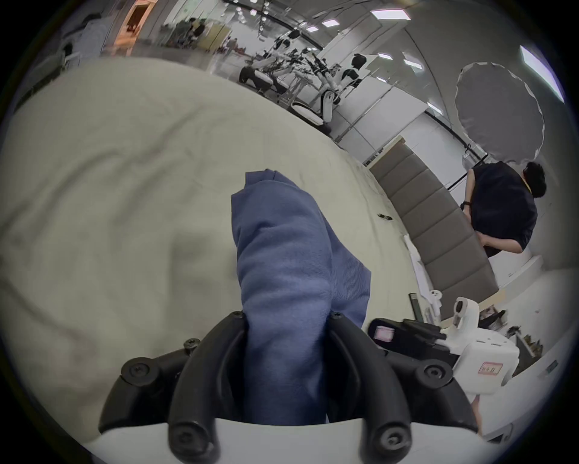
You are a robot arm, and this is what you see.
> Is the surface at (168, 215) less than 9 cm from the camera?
No.
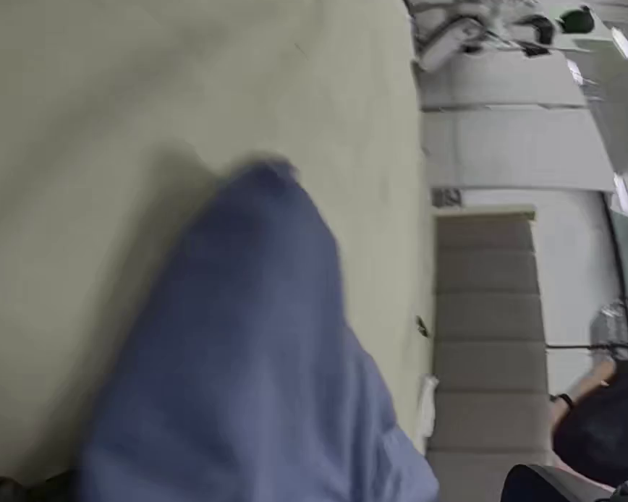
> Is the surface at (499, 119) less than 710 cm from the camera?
Yes.
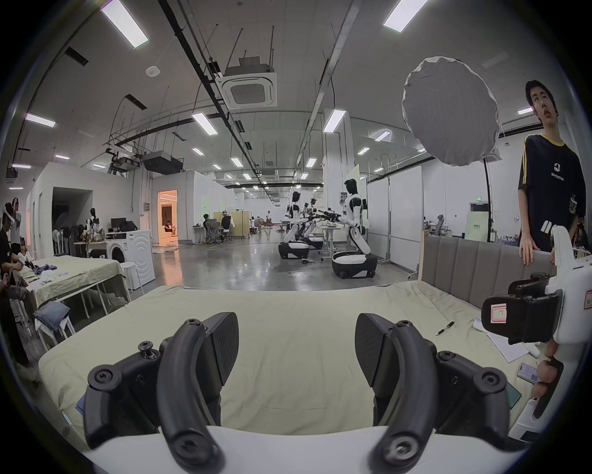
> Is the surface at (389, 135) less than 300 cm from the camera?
No.
